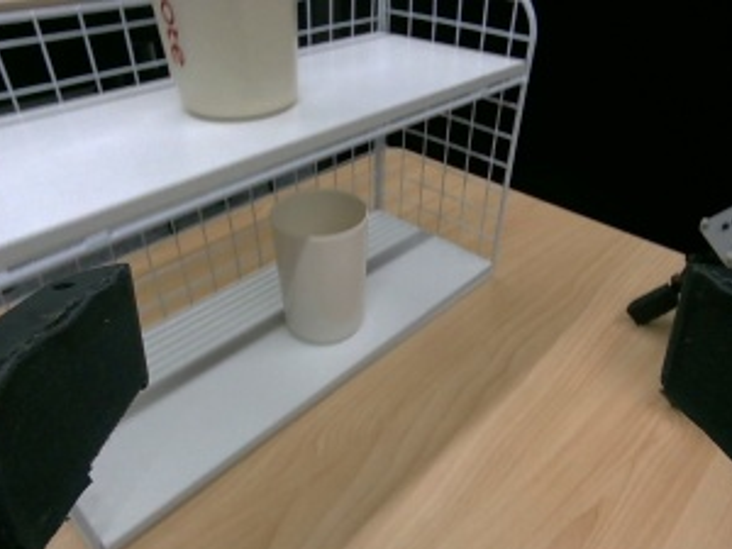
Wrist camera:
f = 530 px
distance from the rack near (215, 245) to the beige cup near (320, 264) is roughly 9.2 in
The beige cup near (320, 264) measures 2.5 in across.
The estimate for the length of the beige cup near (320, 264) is 4.6 in.
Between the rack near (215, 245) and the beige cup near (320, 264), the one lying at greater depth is the rack.
